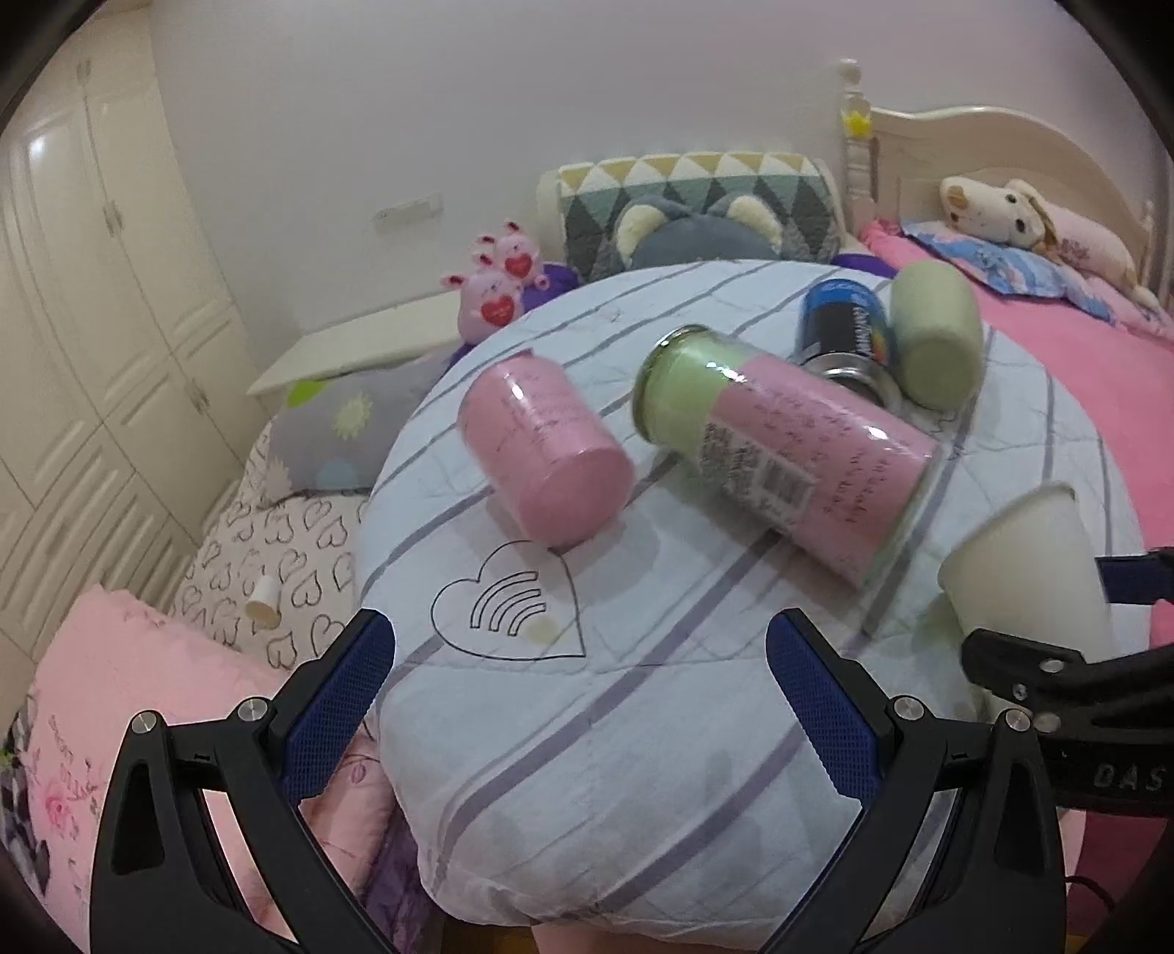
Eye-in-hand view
A ruler laid along the small pink cup seen at (552, 459) would read about 9 centimetres.
The real-world width of the small pink cup seen at (552, 459) is close to 5 centimetres.
The distance of the small pink cup seen at (552, 459) from the black-and-blue can seen at (845, 343) is about 15 centimetres.
From the lens, the small pink cup seen at (552, 459) is about 17 centimetres away.
